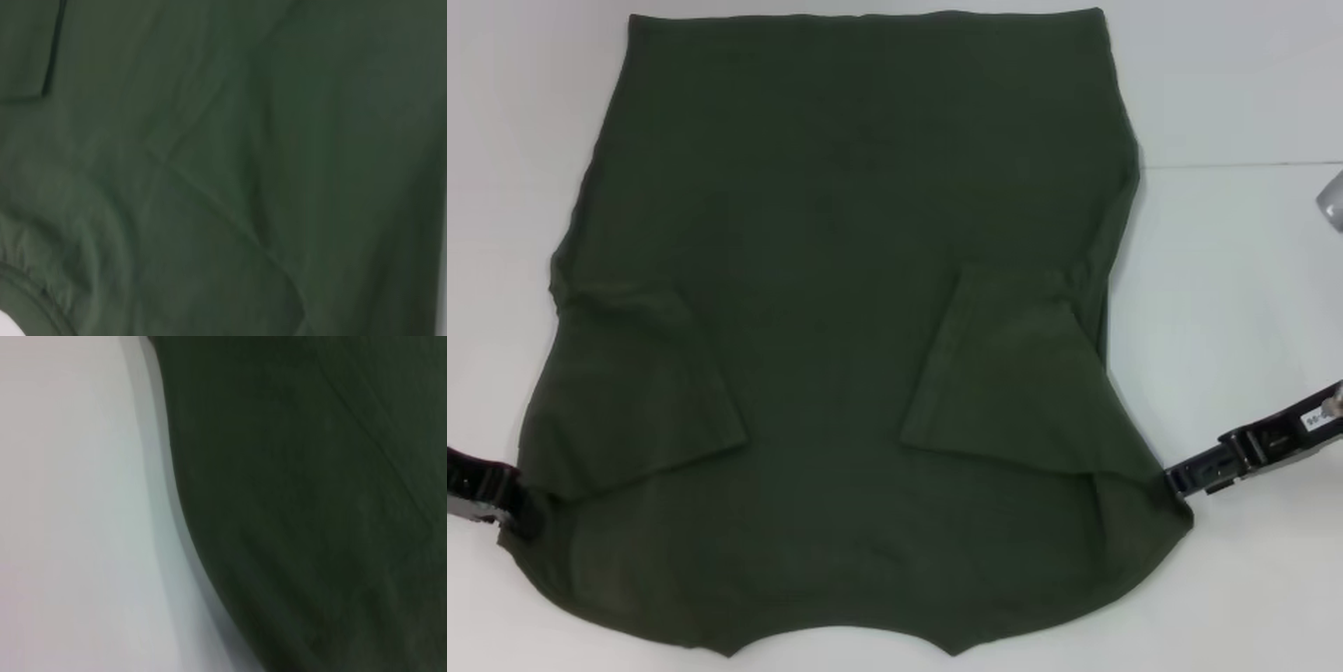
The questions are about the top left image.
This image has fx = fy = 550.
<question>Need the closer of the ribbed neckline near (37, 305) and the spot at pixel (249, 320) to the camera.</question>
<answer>the spot at pixel (249, 320)</answer>
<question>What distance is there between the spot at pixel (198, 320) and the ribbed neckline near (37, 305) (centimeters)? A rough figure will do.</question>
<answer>12 cm</answer>
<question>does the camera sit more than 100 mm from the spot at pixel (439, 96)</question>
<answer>yes</answer>
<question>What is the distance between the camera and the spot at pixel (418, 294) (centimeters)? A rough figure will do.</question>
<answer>22 cm</answer>
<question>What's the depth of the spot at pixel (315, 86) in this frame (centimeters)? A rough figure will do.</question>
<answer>26 cm</answer>
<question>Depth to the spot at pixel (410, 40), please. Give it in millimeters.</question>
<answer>243 mm</answer>
